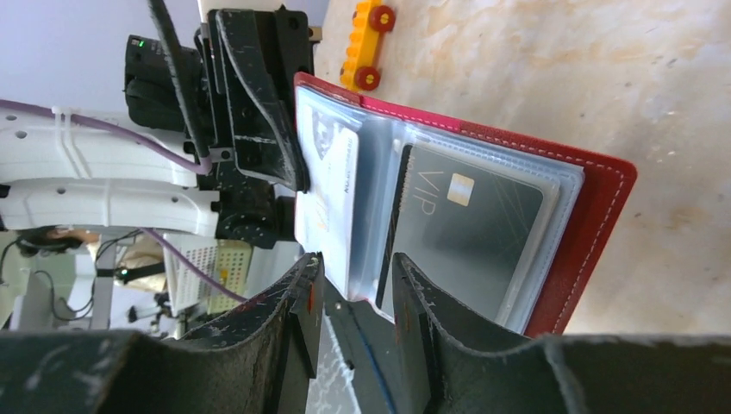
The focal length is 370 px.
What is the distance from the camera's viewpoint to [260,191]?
451mm

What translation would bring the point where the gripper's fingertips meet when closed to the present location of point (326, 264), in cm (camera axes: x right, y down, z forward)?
(-1.7, 0.8, 4.8)

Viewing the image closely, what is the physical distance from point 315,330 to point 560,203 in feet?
0.293

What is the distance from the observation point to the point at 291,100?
0.746 ft

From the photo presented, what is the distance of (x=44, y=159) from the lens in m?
0.317

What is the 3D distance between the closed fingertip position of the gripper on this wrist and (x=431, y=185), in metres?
0.043

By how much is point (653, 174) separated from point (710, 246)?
0.039 meters

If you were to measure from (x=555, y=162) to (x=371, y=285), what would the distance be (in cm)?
10.6

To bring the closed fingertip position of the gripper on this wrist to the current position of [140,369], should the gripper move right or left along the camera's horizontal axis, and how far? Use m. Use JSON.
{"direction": "left", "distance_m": 0.016}

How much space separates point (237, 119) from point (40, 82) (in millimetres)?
569

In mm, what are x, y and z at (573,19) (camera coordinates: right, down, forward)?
(124, -113, 220)

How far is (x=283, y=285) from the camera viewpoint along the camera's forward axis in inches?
4.12

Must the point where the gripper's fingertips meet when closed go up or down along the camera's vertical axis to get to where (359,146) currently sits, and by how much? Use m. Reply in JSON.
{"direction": "up", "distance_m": 0.046}

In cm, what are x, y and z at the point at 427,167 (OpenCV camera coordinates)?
(2.5, -1.7, 15.0)

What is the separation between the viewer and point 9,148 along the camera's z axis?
11.97 inches

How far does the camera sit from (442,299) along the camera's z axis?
0.095 metres

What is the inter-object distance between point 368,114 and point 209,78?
0.143 meters

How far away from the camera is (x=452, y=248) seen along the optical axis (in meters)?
0.149

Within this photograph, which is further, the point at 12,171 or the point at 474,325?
the point at 12,171

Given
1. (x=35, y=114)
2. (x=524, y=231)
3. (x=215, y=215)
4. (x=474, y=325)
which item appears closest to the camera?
(x=474, y=325)

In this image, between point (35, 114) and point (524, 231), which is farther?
point (35, 114)

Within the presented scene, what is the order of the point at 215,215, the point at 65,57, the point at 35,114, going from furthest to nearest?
1. the point at 65,57
2. the point at 215,215
3. the point at 35,114

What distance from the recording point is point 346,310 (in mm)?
441

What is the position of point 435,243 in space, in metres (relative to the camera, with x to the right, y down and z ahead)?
(0.029, 0.014, 0.155)

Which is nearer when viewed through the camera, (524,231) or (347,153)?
(524,231)

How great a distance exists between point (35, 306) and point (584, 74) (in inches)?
31.51

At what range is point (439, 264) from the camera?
0.156 m
